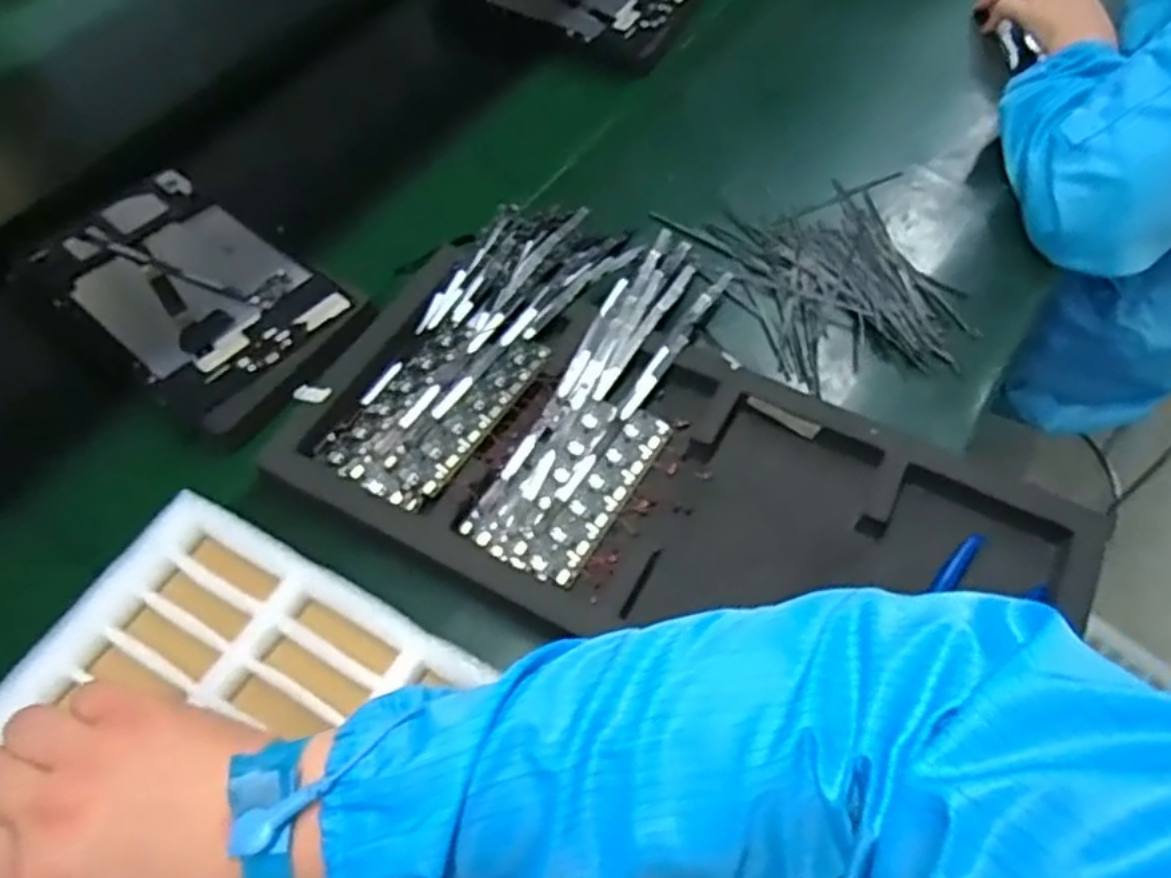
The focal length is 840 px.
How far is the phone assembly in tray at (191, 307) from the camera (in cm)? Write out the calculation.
Endpoints: (74, 223), (306, 382)
True span ≈ 21.2 cm
Span in pixels = √((306 - 74)² + (382 - 223)²) = 281 px
Depth = focal length · true span / span in pixels = 840 · 21.2 / 281 = 63.4 cm
